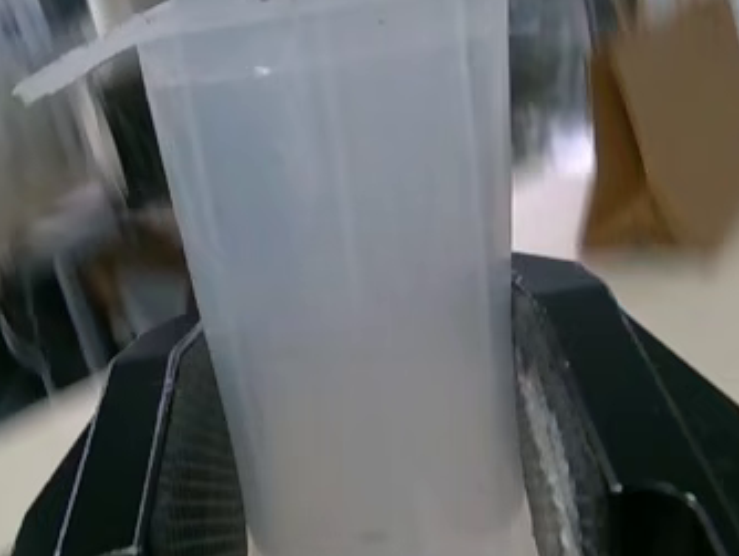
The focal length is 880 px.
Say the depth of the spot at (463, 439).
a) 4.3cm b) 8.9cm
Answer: b
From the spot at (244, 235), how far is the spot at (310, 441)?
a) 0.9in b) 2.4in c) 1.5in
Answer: a
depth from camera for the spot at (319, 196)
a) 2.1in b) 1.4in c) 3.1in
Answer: c
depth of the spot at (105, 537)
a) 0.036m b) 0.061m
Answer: b
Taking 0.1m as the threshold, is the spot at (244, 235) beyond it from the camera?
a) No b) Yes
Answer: a
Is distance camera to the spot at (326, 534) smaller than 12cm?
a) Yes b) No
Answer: a
